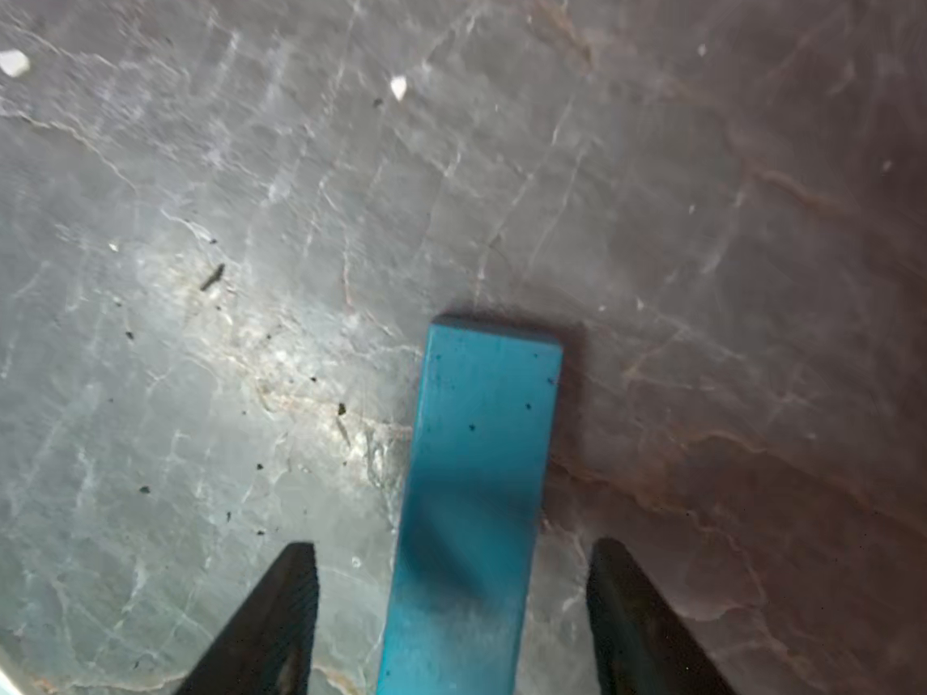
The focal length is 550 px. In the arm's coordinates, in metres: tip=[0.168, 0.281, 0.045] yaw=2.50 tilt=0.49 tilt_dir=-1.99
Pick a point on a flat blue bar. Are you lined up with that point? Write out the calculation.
Flat blue bar: pixel (469, 535)
Going straight down, the gripper lands at: (462, 521)
Gap right in the picture ≈ 0.002 m
Gap up in the picture ≈ -0.002 m
Picture right, in the arm's axes = (cos(yaw), sin(yaw)) = (cos(2.50), sin(2.50)) = (-0.801, 0.598)
Picture up, in the arm's axes = (-sin(yaw), cos(yaw)) = (-0.598, -0.801)
Move = gap right × picture right + gap up × picture up = 0.002 × (-0.801, 0.598) + (-0.002) × (-0.598, -0.801) = (0.000, 0.003) m
Goal = tip + move = (0.168, 0.281) + (0.000, 0.003) = (0.168, 0.284) m
Length of the move = √(0.000² + 0.003²) = 0.003 m
Lined up (within 0.02 m)? 0.003 < 0.02, so yes
